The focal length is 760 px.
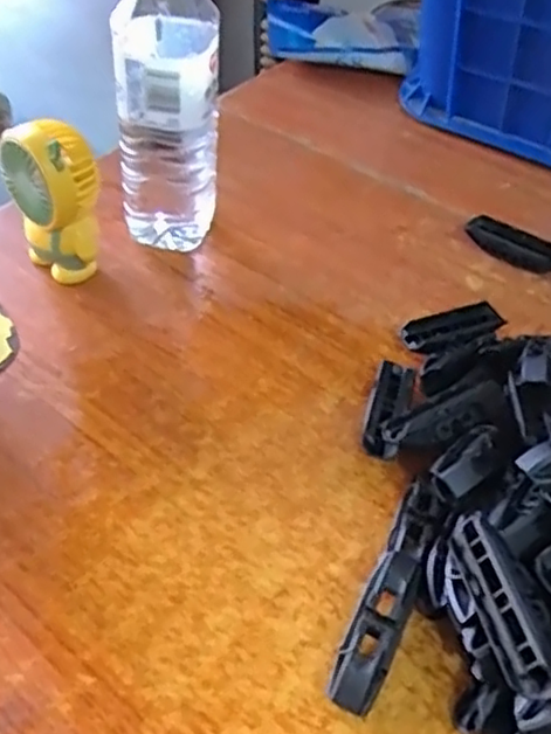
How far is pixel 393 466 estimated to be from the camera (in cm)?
43.6

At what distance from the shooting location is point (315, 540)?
402mm

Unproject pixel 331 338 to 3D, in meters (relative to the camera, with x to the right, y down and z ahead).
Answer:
(0.037, -0.019, 0.505)

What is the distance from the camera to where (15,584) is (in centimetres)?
37.2

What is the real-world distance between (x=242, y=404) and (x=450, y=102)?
0.391 m

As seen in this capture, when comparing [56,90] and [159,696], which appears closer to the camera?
[159,696]

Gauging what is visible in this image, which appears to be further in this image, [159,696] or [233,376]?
[233,376]

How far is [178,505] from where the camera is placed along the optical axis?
40.9 centimetres

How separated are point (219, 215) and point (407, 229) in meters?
0.149

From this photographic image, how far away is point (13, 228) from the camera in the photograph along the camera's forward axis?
0.566 metres

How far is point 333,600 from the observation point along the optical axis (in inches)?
14.98

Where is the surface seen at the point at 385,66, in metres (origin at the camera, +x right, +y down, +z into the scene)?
(0.113, -0.309, 0.770)

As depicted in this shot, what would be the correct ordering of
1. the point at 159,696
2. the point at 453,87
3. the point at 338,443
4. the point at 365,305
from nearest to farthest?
the point at 159,696 < the point at 338,443 < the point at 365,305 < the point at 453,87

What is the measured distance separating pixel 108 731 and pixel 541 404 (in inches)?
10.41

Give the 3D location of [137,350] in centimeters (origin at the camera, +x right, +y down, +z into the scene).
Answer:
(-8.8, -1.1, 48.2)

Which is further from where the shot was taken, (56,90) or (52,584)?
(56,90)

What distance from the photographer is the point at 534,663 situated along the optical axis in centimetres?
31.3

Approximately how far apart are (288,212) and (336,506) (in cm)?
26.8

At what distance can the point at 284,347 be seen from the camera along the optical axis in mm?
496

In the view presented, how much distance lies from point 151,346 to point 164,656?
0.194 metres

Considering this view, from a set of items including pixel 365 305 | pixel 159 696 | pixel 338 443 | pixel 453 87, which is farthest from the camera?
pixel 453 87

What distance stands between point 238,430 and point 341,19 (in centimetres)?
51.1

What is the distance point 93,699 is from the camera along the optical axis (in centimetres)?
33.9
